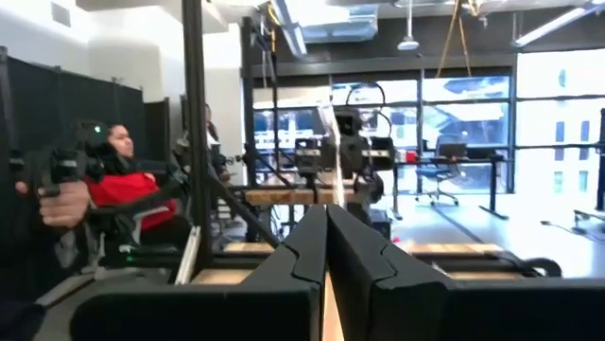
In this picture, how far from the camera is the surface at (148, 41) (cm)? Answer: around 338.9 centimeters
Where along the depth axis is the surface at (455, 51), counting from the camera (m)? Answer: around 4.288 meters
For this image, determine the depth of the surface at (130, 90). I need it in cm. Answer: around 331.7 centimeters
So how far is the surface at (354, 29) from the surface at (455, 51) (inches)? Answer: around 58.9 inches
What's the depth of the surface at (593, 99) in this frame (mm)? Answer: around 4093 millimeters
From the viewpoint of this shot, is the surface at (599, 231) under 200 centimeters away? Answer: no
